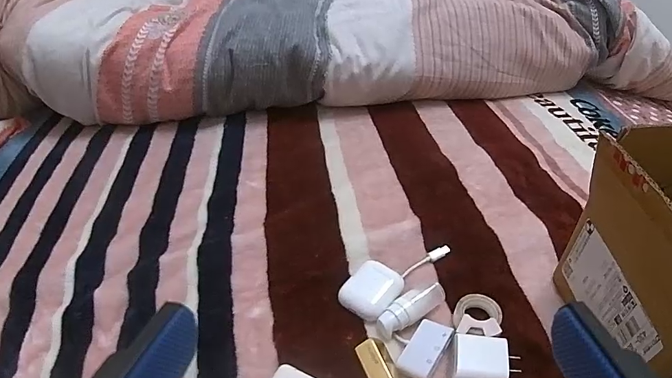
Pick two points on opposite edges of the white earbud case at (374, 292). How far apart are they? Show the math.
Real size ~ 4.2 cm
Edge pixels: (353, 273), (389, 305)
Apparent size = sqrt((389 - 353)**2 + (305 - 273)**2) = 48 px
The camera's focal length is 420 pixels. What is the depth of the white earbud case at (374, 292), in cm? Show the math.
Distance from the camera = focal length * real size / apparent size = 420 * 4.2 / 48 = 36.8 cm
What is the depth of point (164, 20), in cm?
54.9
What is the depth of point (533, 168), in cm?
54.1
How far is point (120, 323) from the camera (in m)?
0.302
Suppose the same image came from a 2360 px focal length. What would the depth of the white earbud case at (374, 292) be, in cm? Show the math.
Distance from the camera = focal length * real size / apparent size = 2360 * 4.2 / 48 = 206.5 cm
